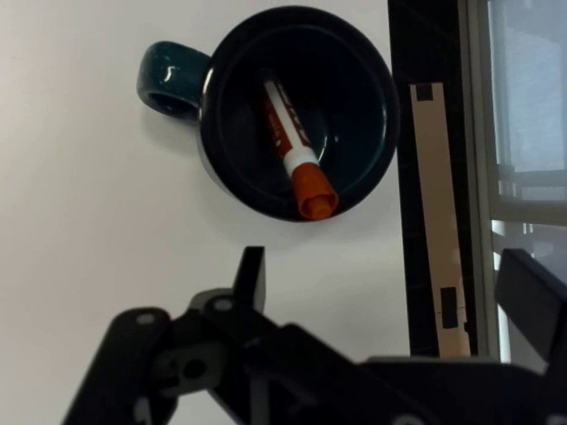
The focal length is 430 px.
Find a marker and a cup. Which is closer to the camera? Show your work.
Marker: pixel (289, 133), depth ≈ 23.2 cm
Cup: pixel (357, 136), depth ≈ 26.2 cm
Depths: 23.2 < 26.2
Closer to the camera: marker
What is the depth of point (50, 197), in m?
0.259
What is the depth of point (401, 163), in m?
1.134
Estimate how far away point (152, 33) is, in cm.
27.2
